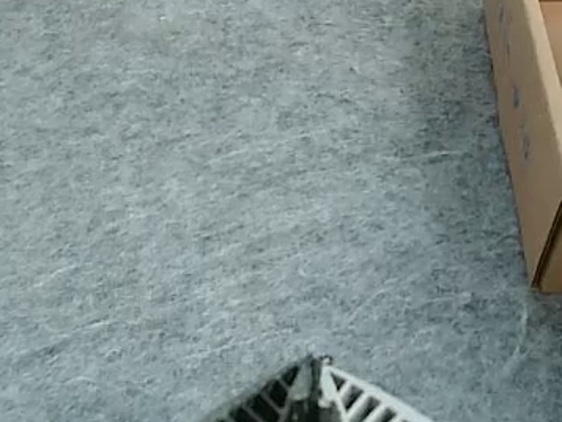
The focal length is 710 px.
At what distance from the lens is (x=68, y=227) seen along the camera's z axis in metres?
0.249

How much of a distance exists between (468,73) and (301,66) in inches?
2.60

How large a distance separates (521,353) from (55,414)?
0.440ft

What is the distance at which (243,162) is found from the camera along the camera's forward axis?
0.259 metres

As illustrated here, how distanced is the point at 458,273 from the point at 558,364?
0.041 metres

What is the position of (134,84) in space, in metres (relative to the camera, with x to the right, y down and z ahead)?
(-0.057, -0.049, 0.292)

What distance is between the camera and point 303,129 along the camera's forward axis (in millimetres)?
267

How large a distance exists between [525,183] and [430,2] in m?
0.119

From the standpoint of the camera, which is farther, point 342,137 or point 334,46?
point 334,46

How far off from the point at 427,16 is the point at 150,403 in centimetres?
19.5

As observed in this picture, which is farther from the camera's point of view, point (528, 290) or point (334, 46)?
point (334, 46)

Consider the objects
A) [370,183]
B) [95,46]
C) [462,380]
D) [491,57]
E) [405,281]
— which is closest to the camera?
[462,380]

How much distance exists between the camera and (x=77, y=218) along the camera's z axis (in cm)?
25.1

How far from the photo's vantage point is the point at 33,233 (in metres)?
0.248

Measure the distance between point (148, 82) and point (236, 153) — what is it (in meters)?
0.055

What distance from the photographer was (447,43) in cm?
29.0

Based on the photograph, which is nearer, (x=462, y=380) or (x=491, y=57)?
(x=462, y=380)

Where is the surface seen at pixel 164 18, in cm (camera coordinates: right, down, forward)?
(-4.9, -8.1, 31.8)

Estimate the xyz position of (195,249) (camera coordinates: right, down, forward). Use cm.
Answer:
(-2.8, 1.3, 23.6)

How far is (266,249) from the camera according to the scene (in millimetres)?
233

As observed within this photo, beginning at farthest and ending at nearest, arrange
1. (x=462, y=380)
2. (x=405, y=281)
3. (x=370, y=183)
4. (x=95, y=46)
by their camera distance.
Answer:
(x=95, y=46), (x=370, y=183), (x=405, y=281), (x=462, y=380)

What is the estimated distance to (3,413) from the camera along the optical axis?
0.207m

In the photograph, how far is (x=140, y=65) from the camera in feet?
0.983
